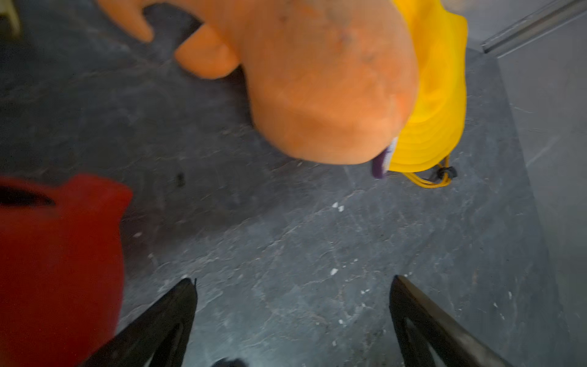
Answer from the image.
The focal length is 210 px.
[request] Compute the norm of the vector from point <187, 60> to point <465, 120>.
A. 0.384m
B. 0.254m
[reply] A
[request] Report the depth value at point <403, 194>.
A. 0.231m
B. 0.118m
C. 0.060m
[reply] A
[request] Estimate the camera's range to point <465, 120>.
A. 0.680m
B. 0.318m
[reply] B
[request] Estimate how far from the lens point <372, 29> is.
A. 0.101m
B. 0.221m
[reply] A
